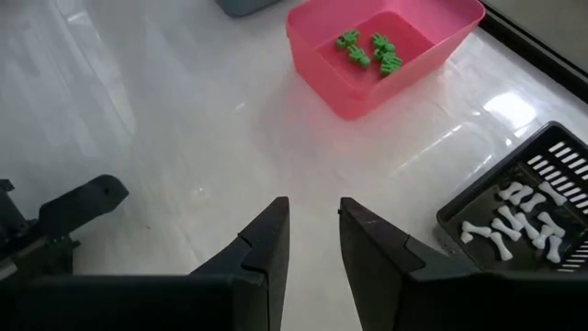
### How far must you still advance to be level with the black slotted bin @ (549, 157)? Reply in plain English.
The black slotted bin @ (549, 157): 6.8 in.

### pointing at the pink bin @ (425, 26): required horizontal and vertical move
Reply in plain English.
6.1 in right and 3.5 in up, then it's aligned.

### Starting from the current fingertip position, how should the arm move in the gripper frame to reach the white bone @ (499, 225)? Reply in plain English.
7.2 in right, 3.7 in down and 5.7 in forward, gripper frame.

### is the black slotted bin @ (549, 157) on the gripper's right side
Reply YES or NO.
YES.

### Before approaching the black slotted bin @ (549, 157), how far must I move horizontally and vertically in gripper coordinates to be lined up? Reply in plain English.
The in-plane displacement from the gripper axis to the black slotted bin @ (549, 157) amounts to 9.2 in right and 1.4 in down.

